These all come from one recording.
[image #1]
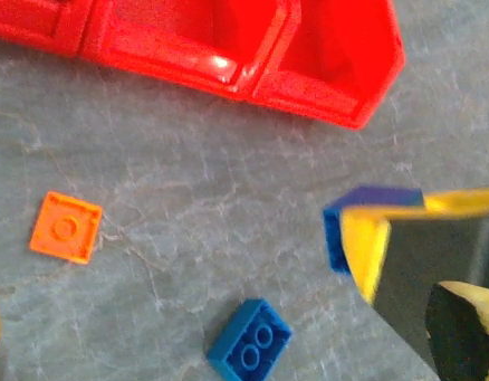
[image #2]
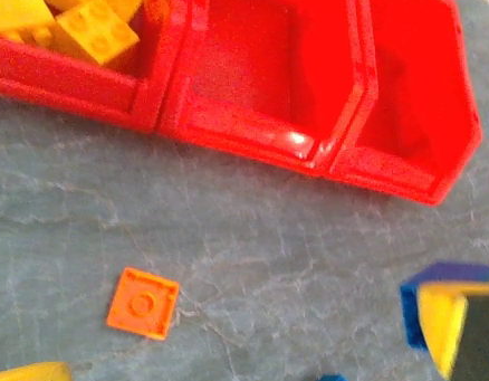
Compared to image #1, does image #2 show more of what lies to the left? yes
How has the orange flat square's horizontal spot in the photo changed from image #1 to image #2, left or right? right
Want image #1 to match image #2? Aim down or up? up
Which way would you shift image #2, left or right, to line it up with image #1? left
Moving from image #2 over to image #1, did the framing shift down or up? down
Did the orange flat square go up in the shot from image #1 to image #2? no
